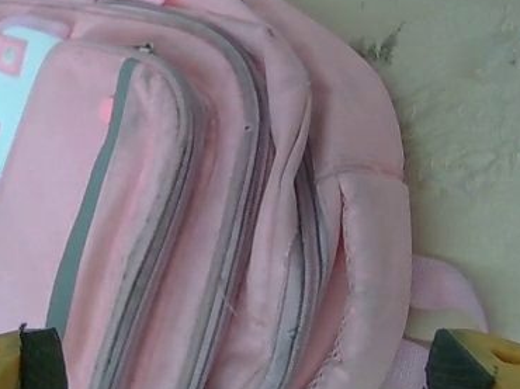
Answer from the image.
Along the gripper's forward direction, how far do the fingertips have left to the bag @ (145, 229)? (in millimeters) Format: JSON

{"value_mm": 144}

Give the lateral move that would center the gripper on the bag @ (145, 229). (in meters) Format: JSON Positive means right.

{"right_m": -0.046}

